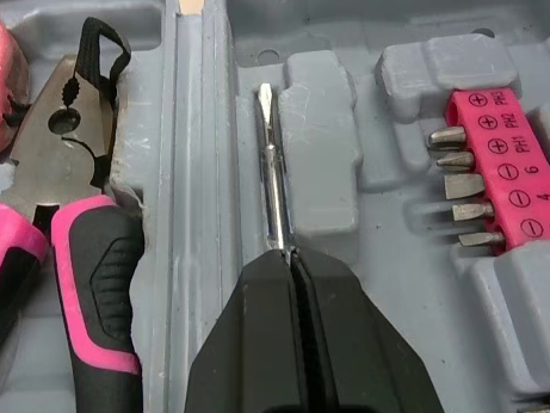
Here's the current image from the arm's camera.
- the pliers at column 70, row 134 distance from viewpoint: 13.1 centimetres
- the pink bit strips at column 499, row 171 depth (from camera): 11.8 centimetres
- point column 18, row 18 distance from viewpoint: 15.9 centimetres
